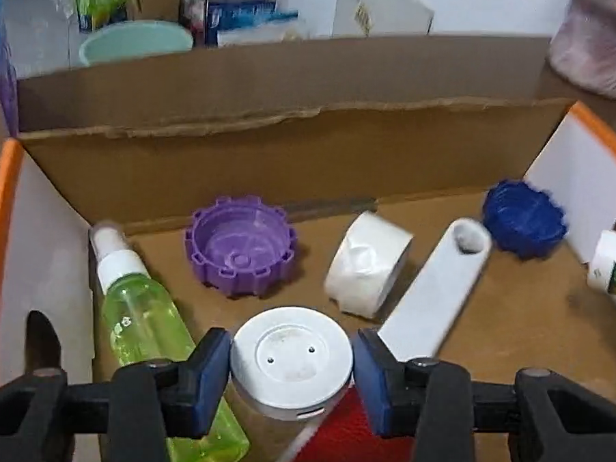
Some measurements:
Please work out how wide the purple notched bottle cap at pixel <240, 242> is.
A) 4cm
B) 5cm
B) 5cm

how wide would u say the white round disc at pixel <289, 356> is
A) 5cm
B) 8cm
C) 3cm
C) 3cm

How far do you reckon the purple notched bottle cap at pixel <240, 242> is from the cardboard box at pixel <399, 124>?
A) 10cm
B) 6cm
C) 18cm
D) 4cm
A) 10cm

